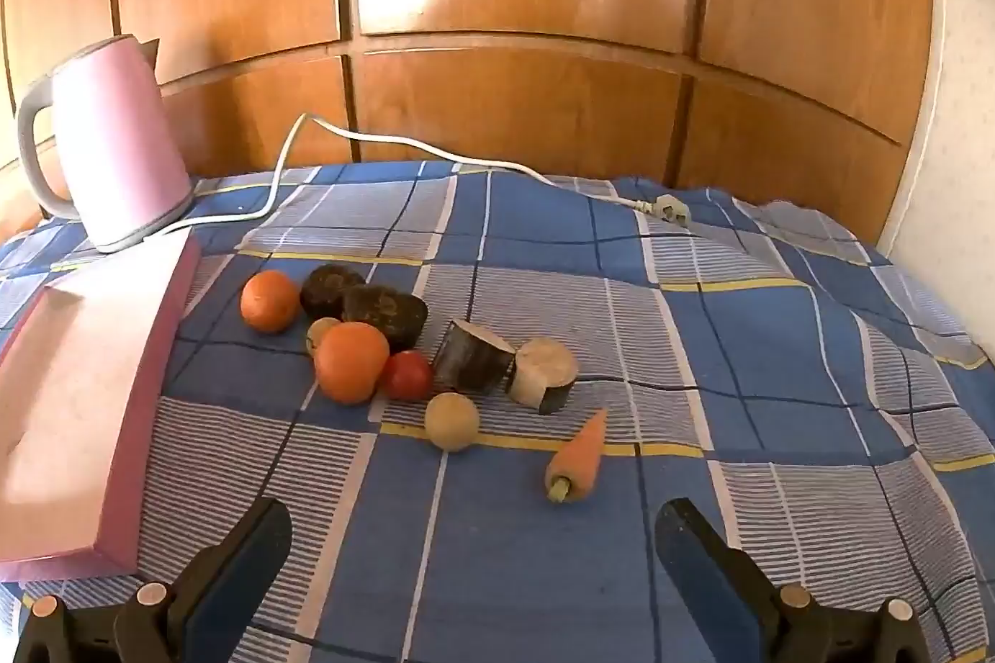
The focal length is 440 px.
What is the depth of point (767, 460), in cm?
19.3
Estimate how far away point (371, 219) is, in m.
0.37
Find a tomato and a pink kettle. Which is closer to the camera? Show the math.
Tomato: at (407, 377), depth ~ 21.3 cm
Pink kettle: at (123, 166), depth ~ 31.6 cm
Comparison: 21.3 < 31.6
Answer: tomato
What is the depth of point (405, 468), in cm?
19.3
